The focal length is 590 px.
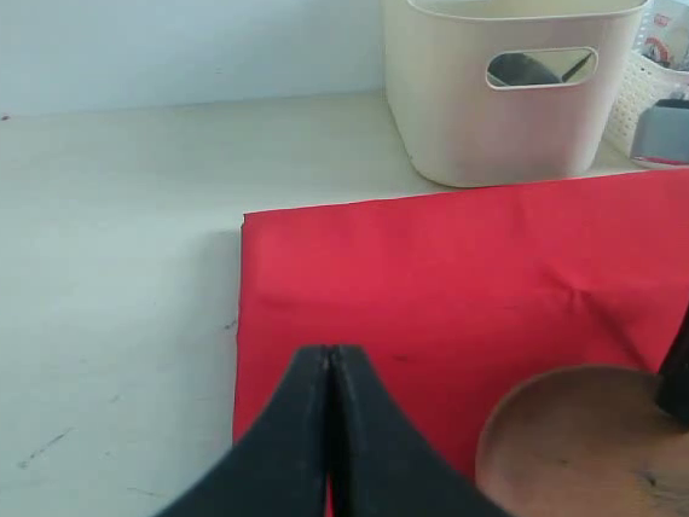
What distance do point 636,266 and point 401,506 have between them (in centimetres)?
37.0

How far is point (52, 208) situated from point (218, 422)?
0.27 m

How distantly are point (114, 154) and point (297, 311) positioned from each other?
296mm

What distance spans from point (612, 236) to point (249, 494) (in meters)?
0.40

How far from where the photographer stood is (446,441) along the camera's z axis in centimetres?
28.5

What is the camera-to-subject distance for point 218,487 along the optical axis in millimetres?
70

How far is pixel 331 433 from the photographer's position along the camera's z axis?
101 mm

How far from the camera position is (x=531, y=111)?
0.44 m

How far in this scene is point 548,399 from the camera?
0.30 m

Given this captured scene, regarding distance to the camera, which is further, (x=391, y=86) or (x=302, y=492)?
(x=391, y=86)

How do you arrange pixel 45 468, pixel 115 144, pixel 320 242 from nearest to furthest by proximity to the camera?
pixel 45 468
pixel 320 242
pixel 115 144

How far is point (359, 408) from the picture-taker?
9.1 cm

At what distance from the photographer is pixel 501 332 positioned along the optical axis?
0.34 meters

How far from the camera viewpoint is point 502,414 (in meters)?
0.29

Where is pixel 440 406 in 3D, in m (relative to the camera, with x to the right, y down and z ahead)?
(0.048, 0.073, 0.302)

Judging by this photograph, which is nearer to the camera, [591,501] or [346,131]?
[591,501]

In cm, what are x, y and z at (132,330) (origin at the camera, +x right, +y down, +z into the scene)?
(-12.8, 4.3, 35.9)

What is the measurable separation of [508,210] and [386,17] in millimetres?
235

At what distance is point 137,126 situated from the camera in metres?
0.59

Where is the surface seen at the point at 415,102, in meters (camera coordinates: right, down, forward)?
(0.057, -0.127, 0.479)

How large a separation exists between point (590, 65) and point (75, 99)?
493 mm

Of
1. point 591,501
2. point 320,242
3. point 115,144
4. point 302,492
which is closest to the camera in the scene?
point 302,492

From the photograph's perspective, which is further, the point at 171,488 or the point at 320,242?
the point at 320,242
